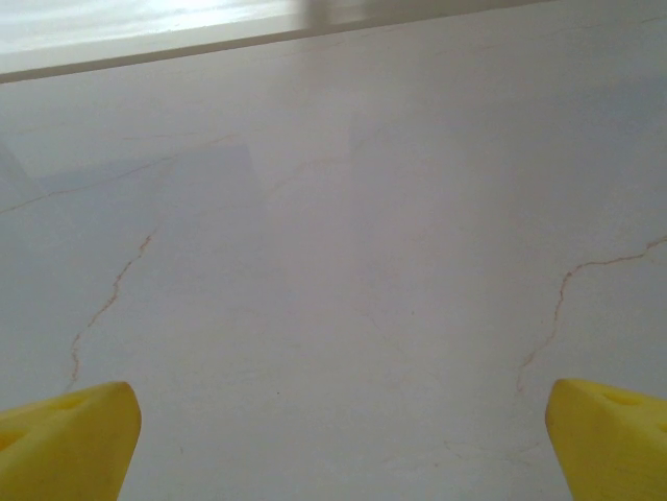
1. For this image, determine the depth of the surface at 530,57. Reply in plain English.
The picture puts the surface at 530,57 at a depth of 31.5 centimetres.
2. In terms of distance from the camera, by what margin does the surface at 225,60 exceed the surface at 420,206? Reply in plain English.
Taking the surface at 420,206 as the reference, the surface at 225,60 is farther away by 13.7 centimetres.
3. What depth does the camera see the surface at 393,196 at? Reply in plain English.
The estimated depth of the surface at 393,196 from the camera is 22.5 centimetres.
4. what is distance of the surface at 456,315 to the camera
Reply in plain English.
From the viewpoint of this photo, the surface at 456,315 is 17.4 centimetres away.
